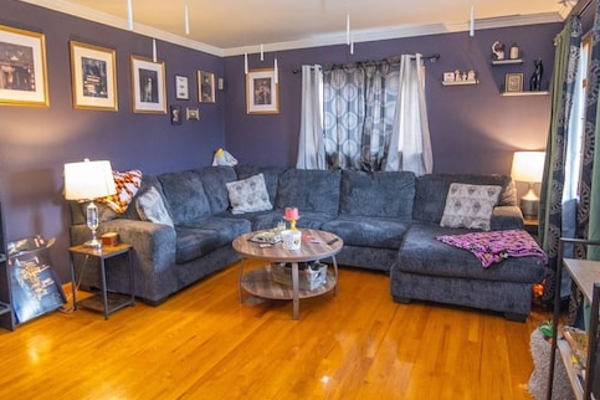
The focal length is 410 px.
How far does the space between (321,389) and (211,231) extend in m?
1.91

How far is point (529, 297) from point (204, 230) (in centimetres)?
260

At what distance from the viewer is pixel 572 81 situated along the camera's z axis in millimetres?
2803

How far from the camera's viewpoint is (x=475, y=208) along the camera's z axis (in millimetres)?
3572

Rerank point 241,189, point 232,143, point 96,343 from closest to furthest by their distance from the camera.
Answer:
point 96,343 < point 241,189 < point 232,143

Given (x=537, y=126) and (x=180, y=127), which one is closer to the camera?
(x=537, y=126)

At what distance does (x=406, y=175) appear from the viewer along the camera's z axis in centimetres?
415

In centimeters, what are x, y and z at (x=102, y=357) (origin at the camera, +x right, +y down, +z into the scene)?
(-114, 91, 243)

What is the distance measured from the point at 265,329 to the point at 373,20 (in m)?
2.95

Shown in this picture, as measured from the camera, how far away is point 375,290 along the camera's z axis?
3.38 metres

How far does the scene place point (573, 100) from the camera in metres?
2.94

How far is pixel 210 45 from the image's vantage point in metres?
4.87

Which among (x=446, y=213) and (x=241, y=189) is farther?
(x=241, y=189)

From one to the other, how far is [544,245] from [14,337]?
376 cm

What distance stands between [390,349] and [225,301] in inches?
53.0

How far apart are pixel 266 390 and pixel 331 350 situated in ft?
1.65

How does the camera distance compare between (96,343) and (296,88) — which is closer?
(96,343)

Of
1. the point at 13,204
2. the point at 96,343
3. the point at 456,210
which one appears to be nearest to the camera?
the point at 96,343

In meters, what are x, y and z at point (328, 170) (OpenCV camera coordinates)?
(0.32, -0.33, 4.55)

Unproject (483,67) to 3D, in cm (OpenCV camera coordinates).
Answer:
(184, -133, 400)

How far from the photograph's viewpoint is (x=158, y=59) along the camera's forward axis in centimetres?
427

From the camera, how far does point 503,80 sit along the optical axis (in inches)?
155

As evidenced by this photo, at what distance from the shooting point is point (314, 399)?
2012mm
